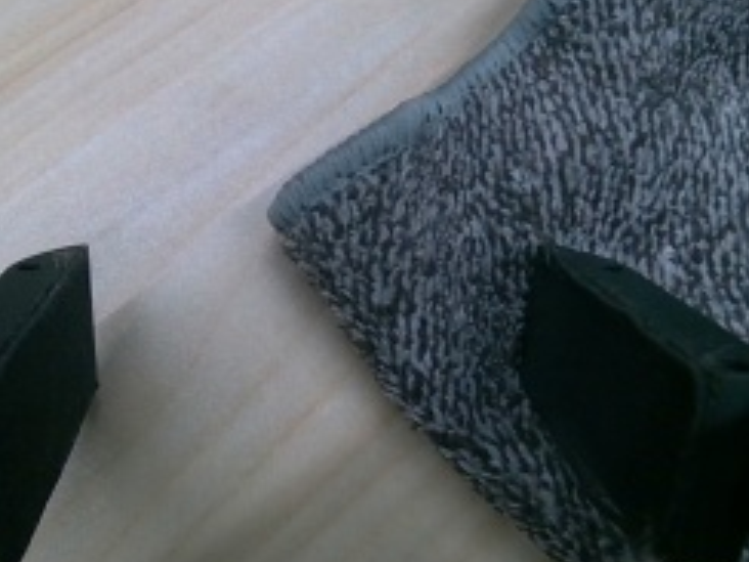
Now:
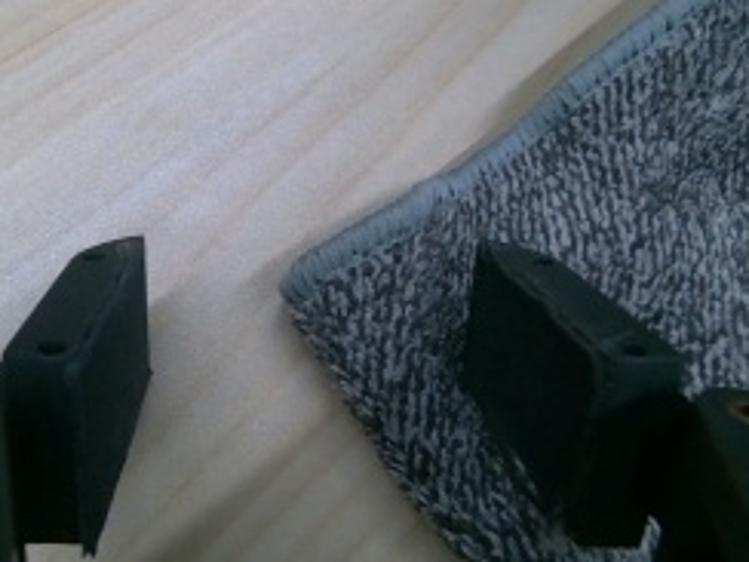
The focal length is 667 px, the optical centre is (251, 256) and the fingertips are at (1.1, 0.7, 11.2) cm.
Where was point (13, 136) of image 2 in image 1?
[88, 114]
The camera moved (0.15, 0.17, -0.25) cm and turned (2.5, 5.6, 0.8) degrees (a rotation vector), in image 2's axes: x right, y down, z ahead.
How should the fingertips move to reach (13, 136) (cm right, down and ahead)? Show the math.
Match in image 1: (88, 114)
Lens distortion: small
Corrected for the turn = (88, 114) rotated by (-2.5, -5.6, -0.8) degrees = (17, 143)
Parallax in y = 143 - 136 = 7 px, too small to triangulate
Estimated depth ≈ 12.2 cm
Right of the camera = (x - centre x) · depth / focal length = (13 - 251) · 12.2 / 667 = -4.4 cm
Down from the camera = (y - centre y) · depth / focal length = (136 - 256) · 12.2 / 667 = -2.2 cm
From the fingertips = (right, down, depth) - fingertips = (-4.4, -2.2, 12.2) - (1.1, 0.7, 11.2) = (-5.5, -2.9, 1.0) cm
Would closing now pinch that exact spot? no
